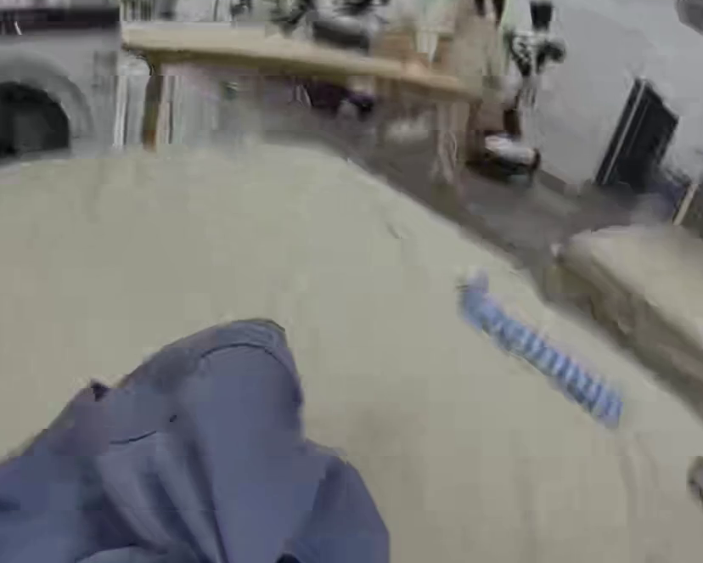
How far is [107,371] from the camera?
35.8 cm

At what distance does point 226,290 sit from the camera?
1.669ft

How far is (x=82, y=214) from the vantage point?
56.8 centimetres

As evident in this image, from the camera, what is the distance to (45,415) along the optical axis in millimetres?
300

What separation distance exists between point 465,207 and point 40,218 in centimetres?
273.0

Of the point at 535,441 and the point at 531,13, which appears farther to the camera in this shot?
the point at 531,13

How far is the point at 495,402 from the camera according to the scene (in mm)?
489

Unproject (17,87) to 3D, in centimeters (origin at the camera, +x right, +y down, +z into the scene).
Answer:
(-75.6, -50.1, 91.1)

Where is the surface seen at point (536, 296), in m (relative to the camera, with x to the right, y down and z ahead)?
(0.297, 0.018, 0.752)

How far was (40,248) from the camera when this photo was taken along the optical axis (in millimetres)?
479

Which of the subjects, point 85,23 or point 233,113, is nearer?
point 85,23

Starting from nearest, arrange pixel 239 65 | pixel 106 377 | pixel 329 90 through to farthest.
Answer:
pixel 106 377
pixel 239 65
pixel 329 90

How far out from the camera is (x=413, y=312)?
587 millimetres

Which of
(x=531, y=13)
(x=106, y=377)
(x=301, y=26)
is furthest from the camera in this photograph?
(x=301, y=26)

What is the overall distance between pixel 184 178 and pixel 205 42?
70.0cm

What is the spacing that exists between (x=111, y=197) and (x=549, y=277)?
4.555 feet

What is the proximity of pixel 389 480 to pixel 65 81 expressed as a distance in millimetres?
1145

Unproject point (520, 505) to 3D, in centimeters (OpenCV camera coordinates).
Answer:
(15.5, 18.5, 37.8)

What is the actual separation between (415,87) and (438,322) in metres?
1.36

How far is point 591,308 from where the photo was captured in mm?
1456

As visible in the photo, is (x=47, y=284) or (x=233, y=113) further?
(x=233, y=113)

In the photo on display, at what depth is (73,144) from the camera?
1091 millimetres

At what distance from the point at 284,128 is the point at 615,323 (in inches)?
108.64
